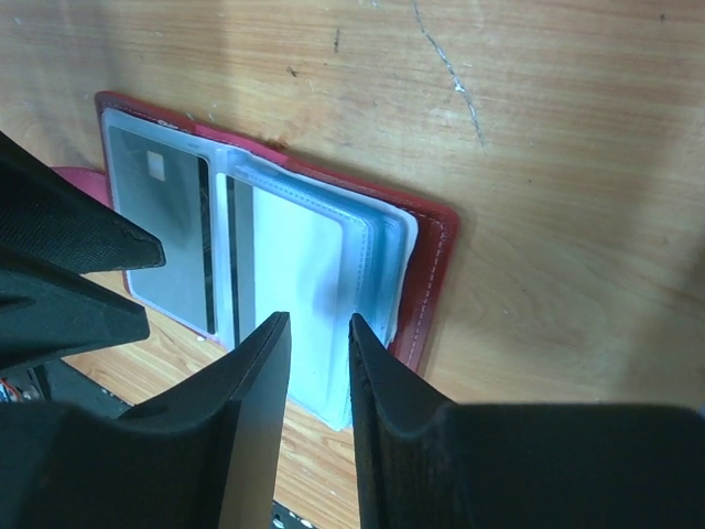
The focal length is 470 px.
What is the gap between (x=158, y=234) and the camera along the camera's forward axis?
201 millimetres

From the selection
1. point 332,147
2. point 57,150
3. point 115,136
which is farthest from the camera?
point 57,150

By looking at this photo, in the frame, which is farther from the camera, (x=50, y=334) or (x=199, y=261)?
(x=199, y=261)

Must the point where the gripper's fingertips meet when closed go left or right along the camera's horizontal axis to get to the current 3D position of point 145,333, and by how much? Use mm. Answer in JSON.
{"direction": "left", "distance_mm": 60}

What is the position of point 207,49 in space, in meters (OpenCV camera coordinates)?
(-0.049, -0.072, 0.156)

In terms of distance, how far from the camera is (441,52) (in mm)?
119

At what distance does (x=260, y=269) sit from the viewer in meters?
0.173

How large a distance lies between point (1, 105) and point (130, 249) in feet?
0.447

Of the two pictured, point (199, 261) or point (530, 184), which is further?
point (199, 261)

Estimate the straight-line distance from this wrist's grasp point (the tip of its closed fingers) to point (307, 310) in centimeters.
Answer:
1.8

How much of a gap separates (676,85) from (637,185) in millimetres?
22

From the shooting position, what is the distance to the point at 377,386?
0.087 metres

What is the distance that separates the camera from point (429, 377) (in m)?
0.168

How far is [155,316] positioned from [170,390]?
0.592ft

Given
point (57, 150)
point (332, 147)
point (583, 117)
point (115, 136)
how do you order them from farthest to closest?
point (57, 150)
point (115, 136)
point (332, 147)
point (583, 117)

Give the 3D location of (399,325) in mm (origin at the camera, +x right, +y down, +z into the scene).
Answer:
(16, 21, 161)

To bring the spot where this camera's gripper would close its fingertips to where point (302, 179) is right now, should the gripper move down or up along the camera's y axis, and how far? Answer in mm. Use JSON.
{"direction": "up", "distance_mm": 46}

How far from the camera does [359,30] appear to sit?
0.127 metres

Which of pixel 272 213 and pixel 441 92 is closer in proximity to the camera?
pixel 441 92

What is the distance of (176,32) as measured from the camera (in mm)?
159

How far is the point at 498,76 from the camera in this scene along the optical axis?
0.377ft

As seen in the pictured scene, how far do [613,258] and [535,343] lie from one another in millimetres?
34

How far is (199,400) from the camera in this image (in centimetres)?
7.8

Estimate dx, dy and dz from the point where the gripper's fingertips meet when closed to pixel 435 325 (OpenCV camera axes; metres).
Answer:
(0.039, 0.001, 0.008)

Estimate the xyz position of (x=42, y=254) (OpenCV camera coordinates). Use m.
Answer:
(-0.119, -0.004, 0.176)

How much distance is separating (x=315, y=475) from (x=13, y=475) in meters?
0.224

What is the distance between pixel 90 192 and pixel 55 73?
0.178 ft
